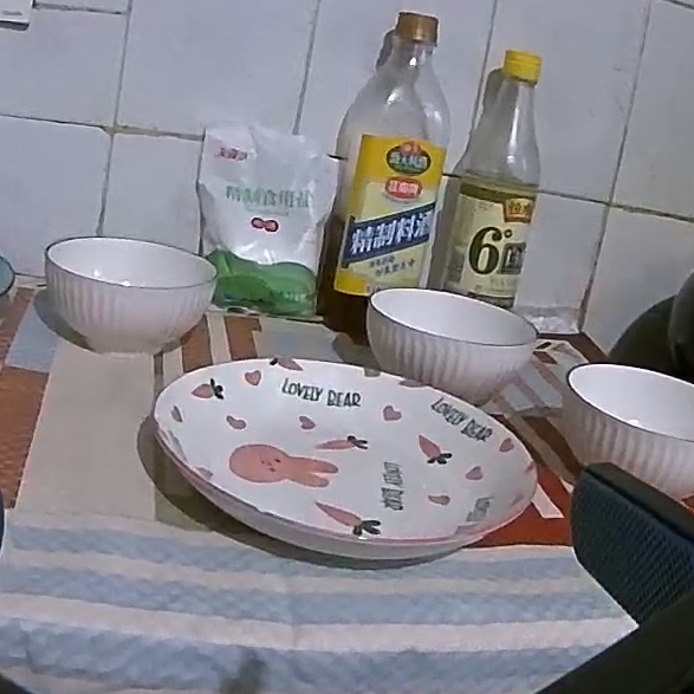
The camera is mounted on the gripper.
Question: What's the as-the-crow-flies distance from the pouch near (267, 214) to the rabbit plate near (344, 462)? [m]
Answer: 0.29 metres

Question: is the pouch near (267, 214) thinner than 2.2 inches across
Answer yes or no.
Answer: No

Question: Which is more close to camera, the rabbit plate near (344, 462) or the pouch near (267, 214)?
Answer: The rabbit plate

